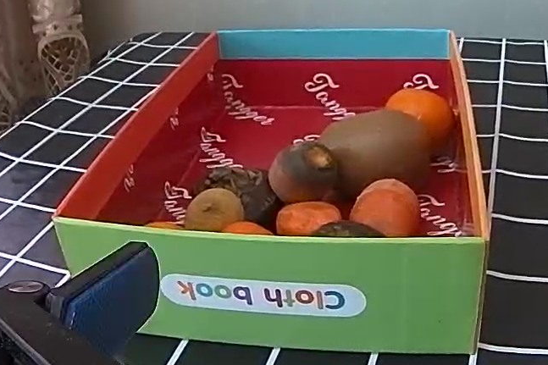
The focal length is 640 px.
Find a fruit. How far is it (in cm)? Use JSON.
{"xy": [305, 170], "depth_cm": 29.5}
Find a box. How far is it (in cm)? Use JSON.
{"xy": [248, 94], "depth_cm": 45.0}
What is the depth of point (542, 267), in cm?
28.2
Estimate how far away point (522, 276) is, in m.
0.277
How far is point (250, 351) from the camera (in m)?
0.237
